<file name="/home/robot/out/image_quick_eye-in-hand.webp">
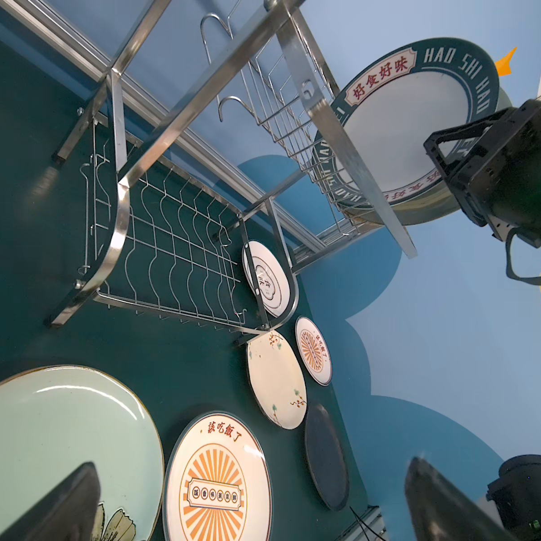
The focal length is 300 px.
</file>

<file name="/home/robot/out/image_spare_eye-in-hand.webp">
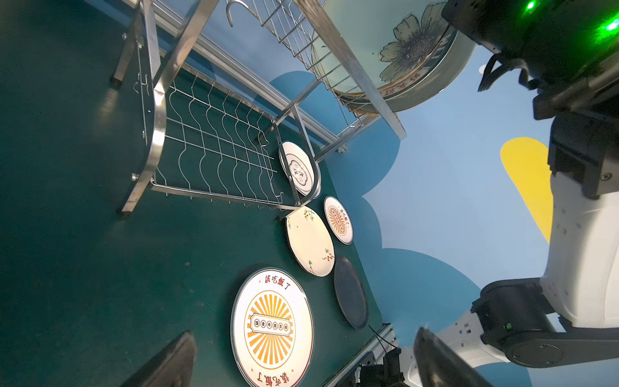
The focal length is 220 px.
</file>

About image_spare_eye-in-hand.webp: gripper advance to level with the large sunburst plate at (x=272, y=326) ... 19.5cm.
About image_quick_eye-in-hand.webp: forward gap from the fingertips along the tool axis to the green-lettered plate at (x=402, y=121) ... 36.5cm.
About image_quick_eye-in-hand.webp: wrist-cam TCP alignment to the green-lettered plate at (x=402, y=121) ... Right by 18.7cm / up by 9.3cm.
